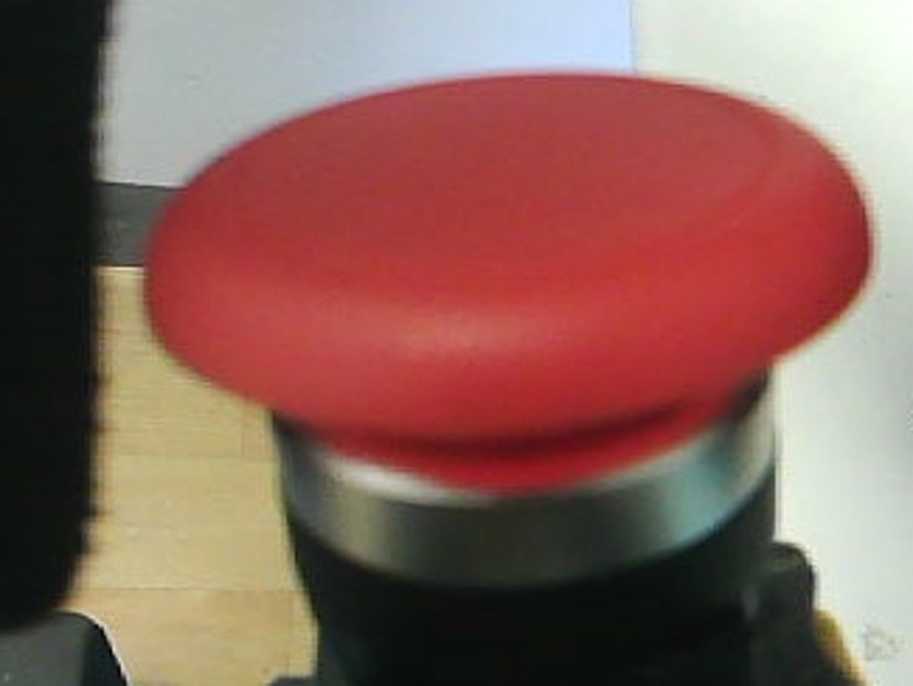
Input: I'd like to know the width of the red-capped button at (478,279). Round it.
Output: The real width of the red-capped button at (478,279) is roughly 0.04 m.
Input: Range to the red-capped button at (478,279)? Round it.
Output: Along the camera's viewing axis, the red-capped button at (478,279) is 0.07 m out.
